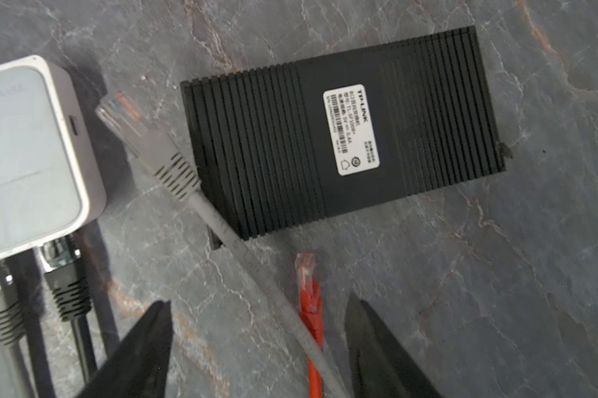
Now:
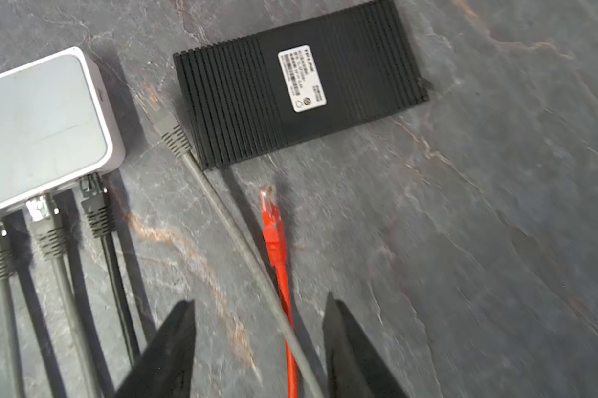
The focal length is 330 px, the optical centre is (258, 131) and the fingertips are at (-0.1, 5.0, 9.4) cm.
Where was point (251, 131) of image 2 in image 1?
[281, 196]
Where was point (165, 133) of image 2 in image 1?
[160, 167]
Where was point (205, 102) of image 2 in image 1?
[222, 153]
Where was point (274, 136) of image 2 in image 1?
[311, 205]
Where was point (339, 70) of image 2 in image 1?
[399, 121]
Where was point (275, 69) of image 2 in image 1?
[318, 114]
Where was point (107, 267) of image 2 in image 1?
[78, 354]
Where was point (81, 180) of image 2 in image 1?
[45, 245]
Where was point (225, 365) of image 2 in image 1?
out of view
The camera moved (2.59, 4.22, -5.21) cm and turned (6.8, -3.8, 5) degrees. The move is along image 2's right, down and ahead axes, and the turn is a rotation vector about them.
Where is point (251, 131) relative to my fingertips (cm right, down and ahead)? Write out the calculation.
In image 1: (281, 196)
Lens distortion: small
With the camera's turn undone = (281, 196) rotated by (-6.8, 3.8, -5) degrees = (312, 235)
Shift in y = 235 − 131 = 104 px
Pixels from centre = 235 − 131 = 104 px
Depth = (focal length × move down − pixels from centre × move ahead) / shift = (330 × 4.22 − 104 × (-5.21)) / 104 = (1392.6 − (-541.84)) / 104 = 1934.44 / 104 = 18.6 cm
Right of the camera = (x − centre x) × depth / focal length = (251 − 258) × 18.6 / 330 = -0.4 cm
Down from the camera = (y − centre y) × depth / focal length = (131 − 131) × 18.6 / 330 = 0.0 cm
Offset = (right, down, depth) − fingertips = (-0.4, 0.0, 18.6) − (-0.1, 5.0, 9.4) = (-0.3, -5.0, 9.2) cm
Between the fingers? no
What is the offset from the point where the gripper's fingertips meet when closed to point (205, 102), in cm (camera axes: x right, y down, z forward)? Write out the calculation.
In image 1: (222, 153)
Lens distortion: small
With the camera's turn undone = (222, 153) rotated by (-6.8, 3.8, -5) degrees = (247, 195)
Shift in y = 195 − 102 = 93 px
Pixels from centre = 195 − 131 = 64 px
Depth = (focal length × move down − pixels from centre × move ahead) / shift = (330 × 4.22 − 64 × (-5.21)) / 93 = (1392.6 − (-333.44)) / 93 = 1726.04 / 93 = 18.6 cm
Right of the camera = (x − centre x) × depth / focal length = (205 − 258) × 18.6 / 330 = -3.0 cm
Down from the camera = (y − centre y) × depth / focal length = (102 − 131) × 18.6 / 330 = -1.6 cm
Offset = (right, down, depth) − fingertips = (-3.0, -1.6, 18.6) − (-0.1, 5.0, 9.4) = (-2.9, -6.6, 9.2) cm
Between the fingers? no
